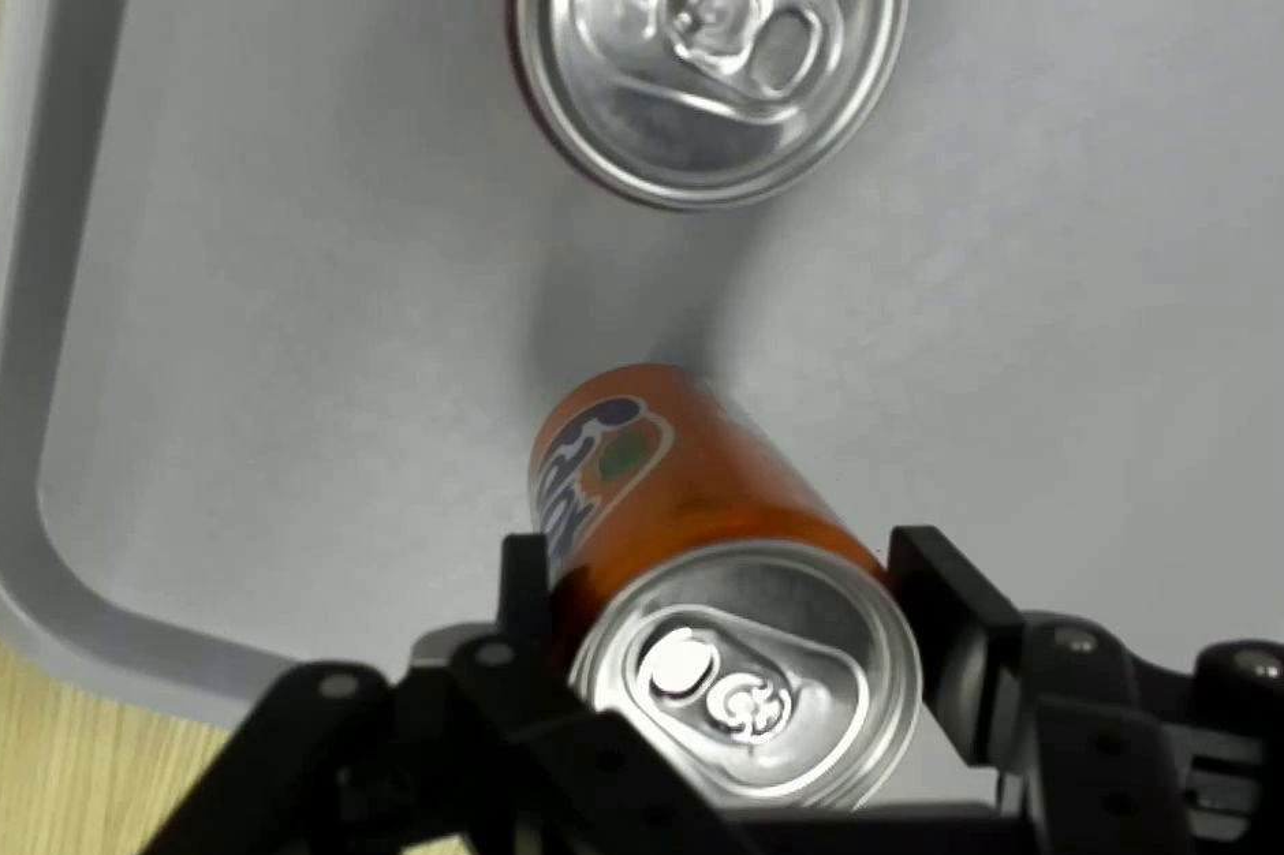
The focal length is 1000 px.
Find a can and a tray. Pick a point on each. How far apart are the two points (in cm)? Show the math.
Can: pixel (702, 97), depth ≈ 14.3 cm
Tray: pixel (1042, 325), depth ≈ 26.5 cm
Gap in the image plane ≈ 11.1 cm
Depth gap = 26.5 - 14.3 = 12.2 cm
Straight-line distance = √(gap in the image plane² + depth gap²) = √(11.1² + 12.2²) = 16.5 cm
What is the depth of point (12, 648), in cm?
28.2
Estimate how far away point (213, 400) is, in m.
0.267
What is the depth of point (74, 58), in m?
0.225
